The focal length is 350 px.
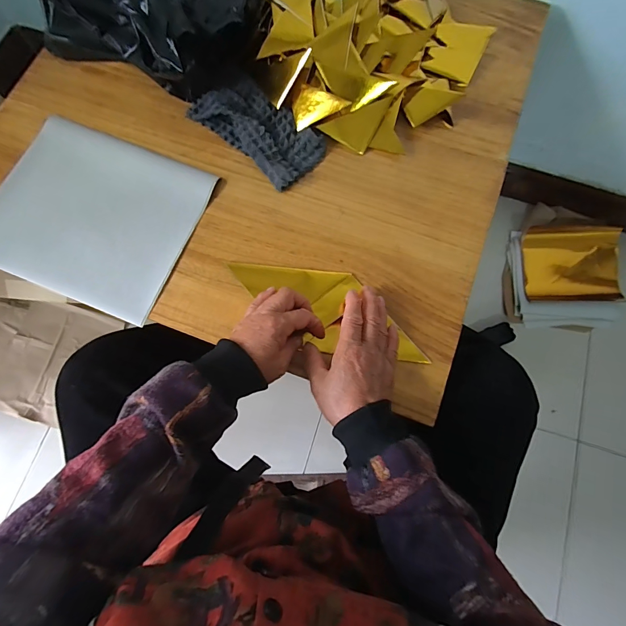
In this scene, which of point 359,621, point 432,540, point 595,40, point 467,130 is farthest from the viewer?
point 595,40

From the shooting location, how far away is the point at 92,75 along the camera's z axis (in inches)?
19.49

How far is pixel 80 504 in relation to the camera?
0.823ft

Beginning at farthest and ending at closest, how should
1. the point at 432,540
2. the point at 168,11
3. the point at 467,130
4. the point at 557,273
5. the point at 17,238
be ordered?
1. the point at 557,273
2. the point at 467,130
3. the point at 17,238
4. the point at 168,11
5. the point at 432,540

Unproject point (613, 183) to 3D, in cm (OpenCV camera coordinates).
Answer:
(70.9, -30.7, 82.4)

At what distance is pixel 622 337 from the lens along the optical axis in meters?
1.29

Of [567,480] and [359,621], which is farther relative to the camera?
[567,480]

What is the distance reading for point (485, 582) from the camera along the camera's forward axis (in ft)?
0.85

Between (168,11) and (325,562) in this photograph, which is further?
(168,11)

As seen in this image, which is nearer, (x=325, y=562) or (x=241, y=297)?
(x=325, y=562)

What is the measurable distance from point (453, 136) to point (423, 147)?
0.152 ft

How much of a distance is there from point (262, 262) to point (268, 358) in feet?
0.45

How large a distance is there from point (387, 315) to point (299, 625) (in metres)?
0.29

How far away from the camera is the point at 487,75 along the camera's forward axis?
500 mm

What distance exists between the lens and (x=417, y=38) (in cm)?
46.1

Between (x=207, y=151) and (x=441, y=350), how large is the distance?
1.282 ft

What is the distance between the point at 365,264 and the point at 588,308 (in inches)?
29.64

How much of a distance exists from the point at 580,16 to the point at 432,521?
992 mm

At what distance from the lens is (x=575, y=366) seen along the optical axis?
2.793 feet

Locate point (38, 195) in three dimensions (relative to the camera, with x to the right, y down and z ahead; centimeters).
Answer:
(-34.2, -14.6, 43.5)

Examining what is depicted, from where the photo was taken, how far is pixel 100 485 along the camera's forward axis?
25.9 cm

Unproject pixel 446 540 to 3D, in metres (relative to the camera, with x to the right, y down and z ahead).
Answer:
(0.108, 0.184, 0.283)

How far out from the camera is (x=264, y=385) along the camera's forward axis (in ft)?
1.15
